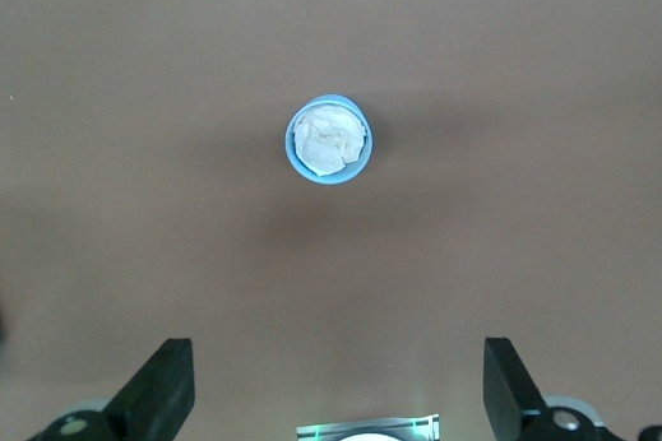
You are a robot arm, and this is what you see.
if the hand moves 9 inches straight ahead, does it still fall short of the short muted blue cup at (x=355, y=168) Yes
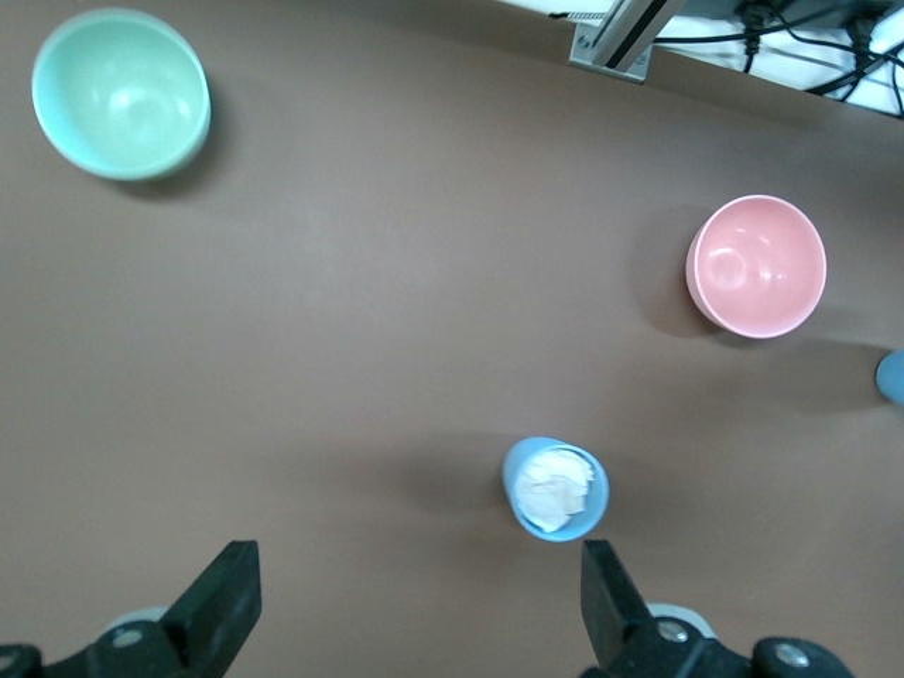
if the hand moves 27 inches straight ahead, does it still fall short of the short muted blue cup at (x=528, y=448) No
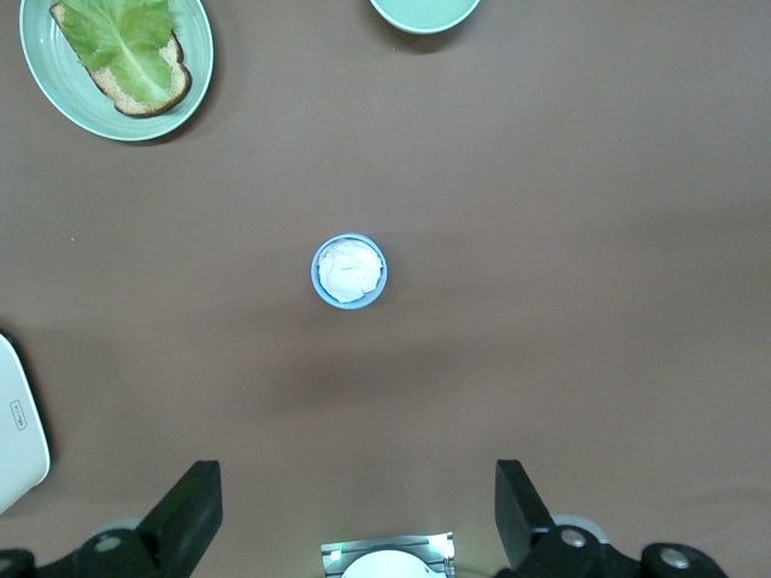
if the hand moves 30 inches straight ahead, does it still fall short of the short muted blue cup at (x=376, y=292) No
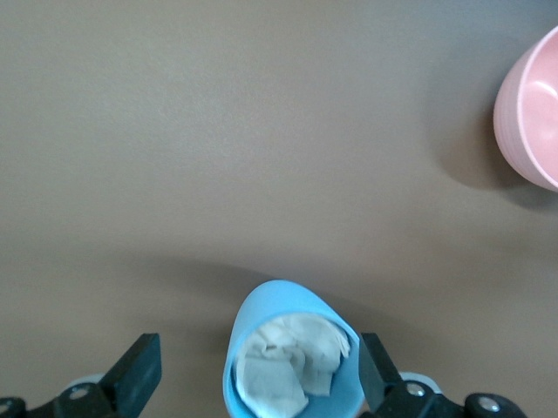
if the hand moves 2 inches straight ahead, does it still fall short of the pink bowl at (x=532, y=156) Yes
